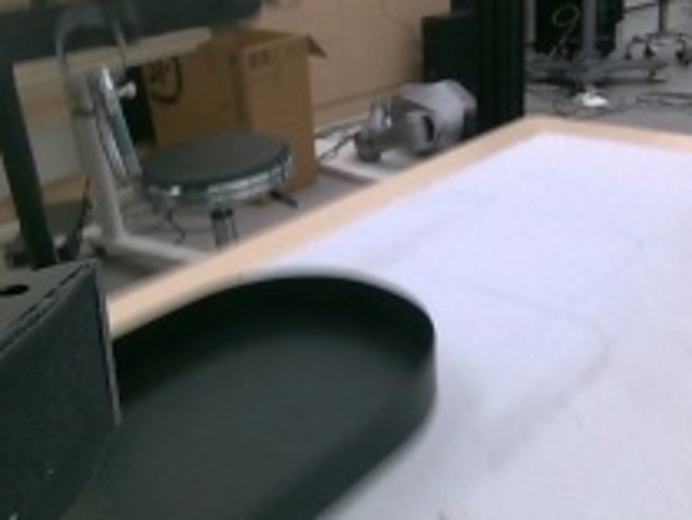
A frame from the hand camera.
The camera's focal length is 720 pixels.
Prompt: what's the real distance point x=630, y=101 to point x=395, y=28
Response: approx. 1.22 m

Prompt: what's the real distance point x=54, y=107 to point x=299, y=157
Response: approx. 0.83 m

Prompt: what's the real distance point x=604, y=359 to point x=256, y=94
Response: approx. 2.07 m

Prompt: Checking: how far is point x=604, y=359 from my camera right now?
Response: approx. 0.37 m

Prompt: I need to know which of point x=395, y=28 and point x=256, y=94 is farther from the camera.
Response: point x=395, y=28

